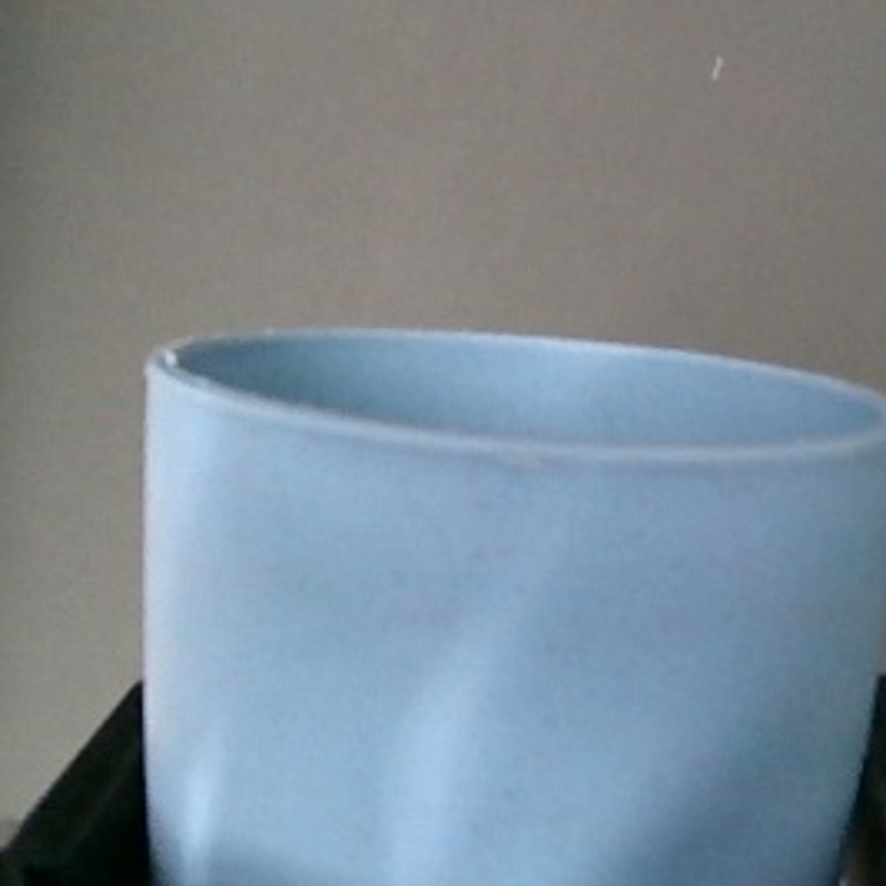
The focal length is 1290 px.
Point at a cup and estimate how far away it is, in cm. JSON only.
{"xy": [519, 612], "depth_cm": 10.0}
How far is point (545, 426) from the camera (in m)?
0.180
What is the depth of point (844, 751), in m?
0.121
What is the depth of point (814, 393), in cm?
17.3
